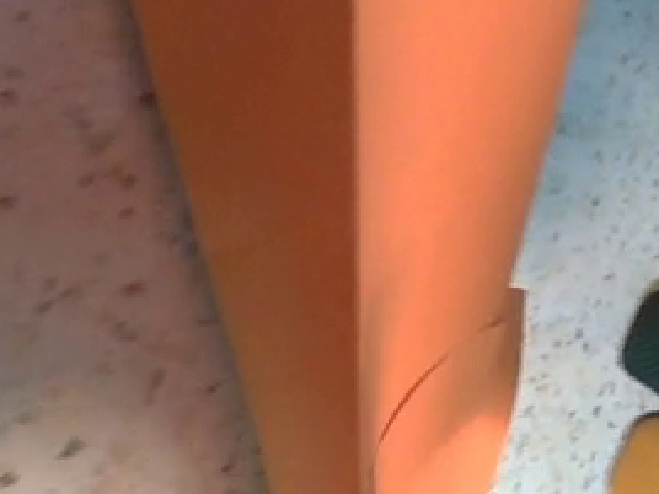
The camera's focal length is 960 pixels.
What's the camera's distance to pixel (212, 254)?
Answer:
12.3 cm from the camera.
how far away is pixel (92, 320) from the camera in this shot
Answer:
11.9 cm from the camera.
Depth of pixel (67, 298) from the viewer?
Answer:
The camera is 11.6 cm from pixel (67, 298).
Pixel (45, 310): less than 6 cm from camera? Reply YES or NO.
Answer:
NO
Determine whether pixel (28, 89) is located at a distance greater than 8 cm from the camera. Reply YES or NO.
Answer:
YES
